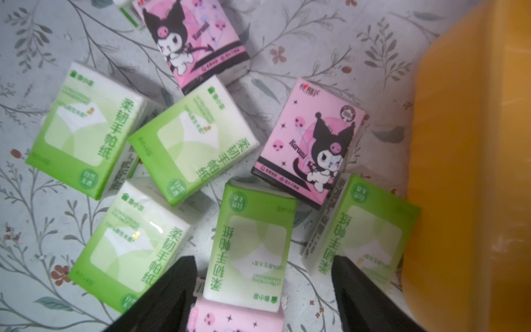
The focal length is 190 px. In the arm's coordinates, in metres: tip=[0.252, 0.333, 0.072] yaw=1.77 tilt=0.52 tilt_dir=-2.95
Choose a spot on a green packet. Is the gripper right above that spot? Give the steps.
Green packet: at (244, 281)
Where the gripper would land: (264, 246)
Gap right in the picture ≈ -0.012 m
Gap up in the picture ≈ -0.021 m
Picture right, in the arm's axes = (cos(yaw), sin(yaw)) = (cos(1.77), sin(1.77)) = (-0.198, 0.980)
Picture up, in the arm's axes = (-sin(yaw), cos(yaw)) = (-0.980, -0.198)
Move = gap right × picture right + gap up × picture up = -0.012 × (-0.198, 0.980) + (-0.021) × (-0.980, -0.198) = (0.023, -0.008) m
Goal = tip + move = (0.252, 0.333) + (0.023, -0.008) = (0.275, 0.325) m
Distance to move = √(0.023² + (-0.008)²) = 0.024 m
Lined up (within 0.02 m)? 0.024 ≥ 0.02, so no
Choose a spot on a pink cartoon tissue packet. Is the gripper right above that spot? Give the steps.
Pink cartoon tissue packet: at (301, 159)
Where the gripper would land: (264, 246)
Gap right in the picture ≈ 0.025 m
Gap up in the picture ≈ 0.055 m
Picture right, in the arm's axes = (cos(yaw), sin(yaw)) = (cos(1.77), sin(1.77)) = (-0.198, 0.980)
Picture up, in the arm's axes = (-sin(yaw), cos(yaw)) = (-0.980, -0.198)
Move = gap right × picture right + gap up × picture up = 0.025 × (-0.198, 0.980) + 0.055 × (-0.980, -0.198) = (-0.059, 0.014) m
Goal = tip + move = (0.252, 0.333) + (-0.059, 0.014) = (0.193, 0.347) m
Distance to move = √((-0.059)² + 0.014²) = 0.061 m
Lined up (within 0.02 m)? 0.061 ≥ 0.02, so no
